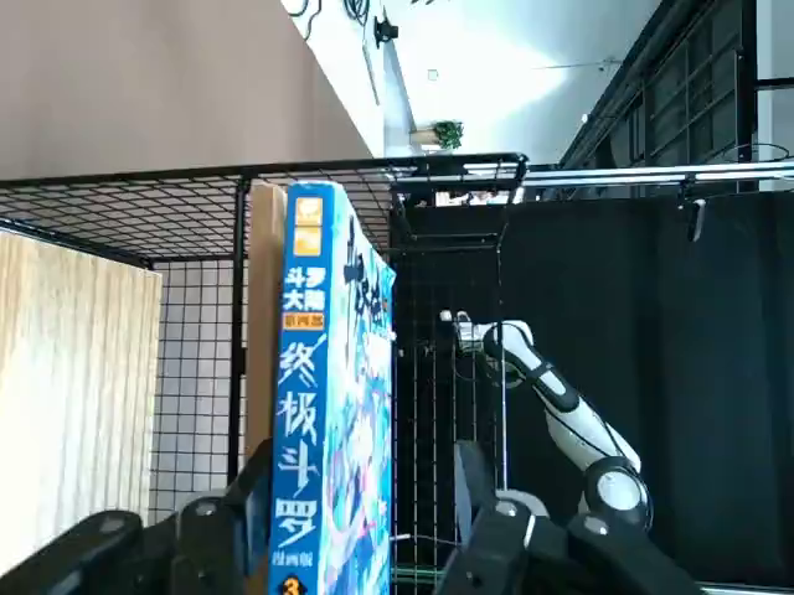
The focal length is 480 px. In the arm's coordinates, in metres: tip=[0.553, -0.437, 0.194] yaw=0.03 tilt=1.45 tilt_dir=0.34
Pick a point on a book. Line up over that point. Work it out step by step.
Book: pixel (325, 409)
Spot straight below the gripper: (340, 459)
Gap right in the image ~ -0.023 m
Gap up in the image ~ 0.017 m
Image right, in the arm's axes = (cos(yaw), sin(yaw)) = (cos(0.03), sin(0.03)) = (1.000, 0.030)
Image up, in the arm's axes = (-sin(yaw), cos(yaw)) = (-0.030, 1.000)
Move = gap right * image right + gap up * image up = -0.023 * (1.000, 0.030) + 0.017 * (-0.030, 1.000) = (-0.024, 0.016) m
Target = tip + move = (0.553, -0.437) + (-0.024, 0.016) = (0.529, -0.421) m
Distance to move = sqrt((-0.024)**2 + 0.016**2) = 0.029 m
Lined up before the move (within 0.02 m)? 0.029 >= 0.02, so no
